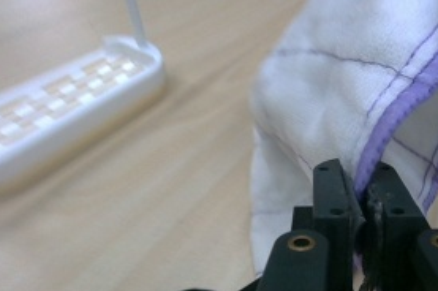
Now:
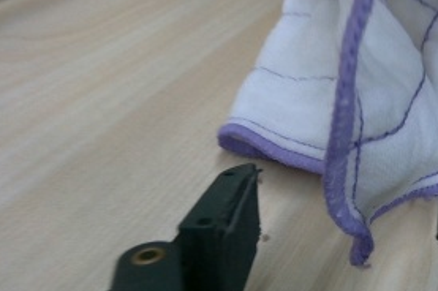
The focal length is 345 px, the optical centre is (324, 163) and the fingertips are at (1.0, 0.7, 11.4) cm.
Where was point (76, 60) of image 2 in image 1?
[118, 205]
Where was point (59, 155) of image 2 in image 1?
[110, 282]
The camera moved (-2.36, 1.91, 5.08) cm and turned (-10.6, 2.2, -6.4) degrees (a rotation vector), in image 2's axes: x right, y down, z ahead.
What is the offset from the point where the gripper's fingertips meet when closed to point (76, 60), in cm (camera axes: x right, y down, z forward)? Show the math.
In image 1: (118, 205)
Lens distortion: small
Corrected for the turn = (118, 205) rotated by (10.6, -2.2, 6.4) degrees = (100, 117)
Disparity in y = 117 − 60 = 57 px
Pixels from centre = 117 − 163 = -46 px
Depth = (focal length × move down − pixels from centre × move ahead) ÷ disparity = (345 × 1.91 − (-46) × 5.08) ÷ 57 = (658.95 − (-233.68)) ÷ 57 = 892.63 ÷ 57 = 15.7 cm
Right of the camera = (x − centre x) × depth ÷ focal length = (76 − 324) × 15.7 ÷ 345 = -11.3 cm
Down from the camera = (y − centre y) × depth ÷ focal length = (60 − 163) × 15.7 ÷ 345 = -4.7 cm
Offset = (right, down, depth) − fingertips = (-11.3, -4.7, 15.7) − (1.0, 0.7, 11.4) = (-12.3, -5.4, 4.3) cm
Between the fingers? no
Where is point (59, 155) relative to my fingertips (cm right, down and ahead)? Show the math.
In image 1: (110, 282)
Lens distortion: small, but there's too little parallax to triangulate reliably
Depth ≈ 12.7 cm
Right of the camera = (x − centre x) × depth ÷ focal length = (59 − 324) × 12.7 ÷ 345 = -9.8 cm
Down from the camera = (y − centre y) × depth ÷ focal length = (155 − 163) × 12.7 ÷ 345 = -0.3 cm
Offset = (right, down, depth) − fingertips = (-9.8, -0.3, 12.7) − (1.0, 0.7, 11.4) = (-10.8, -1.0, 1.3) cm
Between the fingers? no
